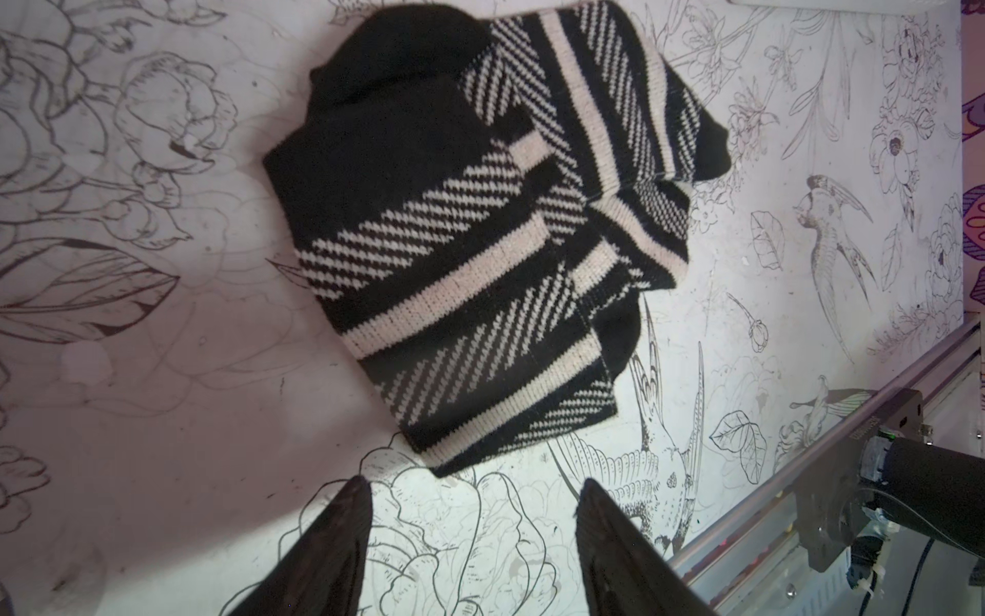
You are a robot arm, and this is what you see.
Planning a pinch grasp: is the argyle sock @ (442, 283) narrower than the 4 centimetres finger gap? Answer in JSON. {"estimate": false}
Could you estimate how far the argyle sock @ (442, 283) is from the camera in cm? Answer in JSON. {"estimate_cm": 10.9}
